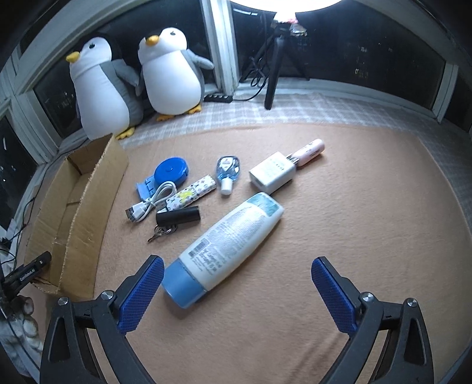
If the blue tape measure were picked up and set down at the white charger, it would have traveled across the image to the right.
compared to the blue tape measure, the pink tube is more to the right in this shot.
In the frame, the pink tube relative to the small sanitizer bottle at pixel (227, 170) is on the right.
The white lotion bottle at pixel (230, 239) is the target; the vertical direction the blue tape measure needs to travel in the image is down.
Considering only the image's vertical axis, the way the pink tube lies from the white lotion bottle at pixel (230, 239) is up.
